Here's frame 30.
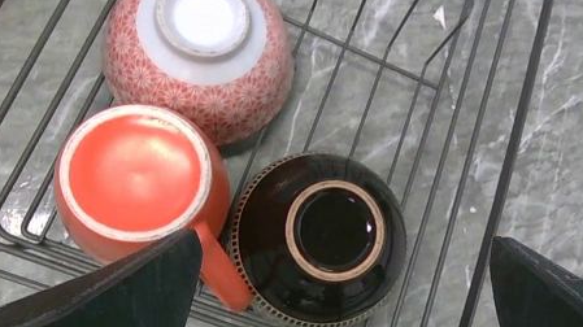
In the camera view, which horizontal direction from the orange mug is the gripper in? right
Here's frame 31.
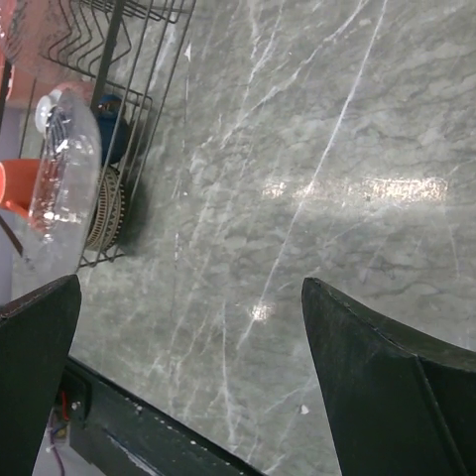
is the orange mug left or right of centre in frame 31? left
